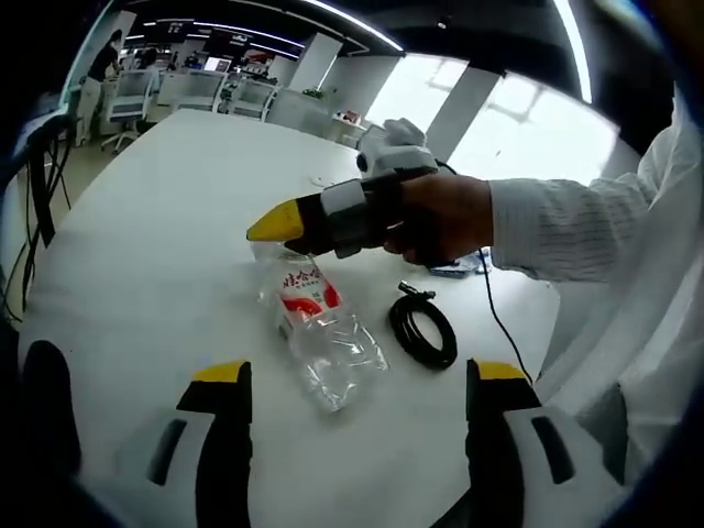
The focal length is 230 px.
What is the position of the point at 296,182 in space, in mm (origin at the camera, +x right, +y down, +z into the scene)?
(-130, -164, 448)

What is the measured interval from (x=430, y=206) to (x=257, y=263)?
186 millimetres

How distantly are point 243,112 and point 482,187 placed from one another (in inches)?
116.54

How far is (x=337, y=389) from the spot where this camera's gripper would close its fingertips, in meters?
0.056

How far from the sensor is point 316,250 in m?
0.203

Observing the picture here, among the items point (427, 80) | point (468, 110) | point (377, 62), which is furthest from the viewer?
point (377, 62)

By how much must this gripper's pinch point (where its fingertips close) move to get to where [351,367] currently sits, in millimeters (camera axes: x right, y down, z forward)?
(-3, 29, 36)

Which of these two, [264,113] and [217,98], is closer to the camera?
[217,98]

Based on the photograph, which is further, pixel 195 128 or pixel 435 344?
pixel 195 128

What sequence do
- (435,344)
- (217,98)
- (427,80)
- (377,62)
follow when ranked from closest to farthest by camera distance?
(435,344) → (217,98) → (427,80) → (377,62)

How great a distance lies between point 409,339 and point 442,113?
11.682 ft

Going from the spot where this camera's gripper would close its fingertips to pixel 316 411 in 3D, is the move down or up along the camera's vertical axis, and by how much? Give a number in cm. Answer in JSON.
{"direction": "down", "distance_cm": 6.5}

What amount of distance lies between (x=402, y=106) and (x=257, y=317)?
14.239 ft

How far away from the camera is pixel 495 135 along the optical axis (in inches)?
86.27

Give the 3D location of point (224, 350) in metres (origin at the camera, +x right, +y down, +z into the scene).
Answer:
(-0.106, 0.070, 0.150)

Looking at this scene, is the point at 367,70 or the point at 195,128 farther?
the point at 367,70

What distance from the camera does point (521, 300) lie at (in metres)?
0.608

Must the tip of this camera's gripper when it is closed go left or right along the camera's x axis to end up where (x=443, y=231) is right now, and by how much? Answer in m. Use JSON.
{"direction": "right", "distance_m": 0.079}

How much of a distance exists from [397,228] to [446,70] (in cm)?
418.8

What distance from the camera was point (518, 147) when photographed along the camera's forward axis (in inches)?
77.81

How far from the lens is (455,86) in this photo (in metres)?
2.496

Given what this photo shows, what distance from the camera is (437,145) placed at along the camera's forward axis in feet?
9.389

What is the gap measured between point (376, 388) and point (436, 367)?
0.091 m

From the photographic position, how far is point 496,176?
7.360 ft

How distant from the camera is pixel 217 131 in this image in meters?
0.499

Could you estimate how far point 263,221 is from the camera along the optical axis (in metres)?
0.170

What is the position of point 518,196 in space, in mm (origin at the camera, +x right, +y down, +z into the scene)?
(145, -59, 168)
